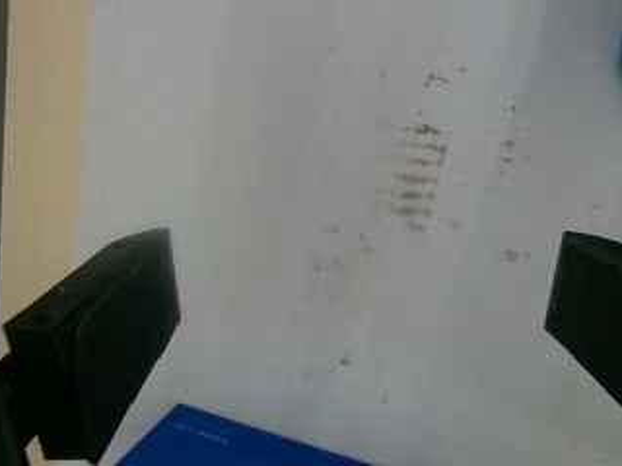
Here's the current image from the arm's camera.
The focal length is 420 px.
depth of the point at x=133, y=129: 0.332 m
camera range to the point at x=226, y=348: 0.344 m
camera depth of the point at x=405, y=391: 0.316 m
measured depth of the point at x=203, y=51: 0.310 m
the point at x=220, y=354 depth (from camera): 0.346 m
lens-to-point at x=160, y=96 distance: 0.323 m
